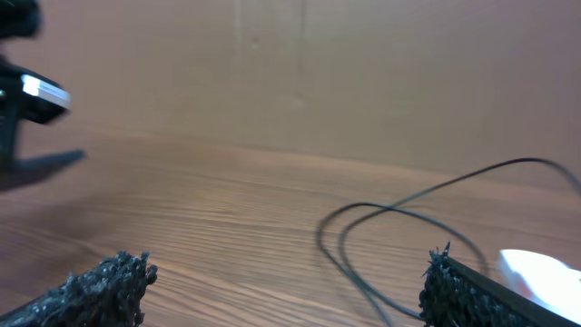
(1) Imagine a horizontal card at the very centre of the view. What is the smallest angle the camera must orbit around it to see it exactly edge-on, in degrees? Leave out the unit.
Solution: 25
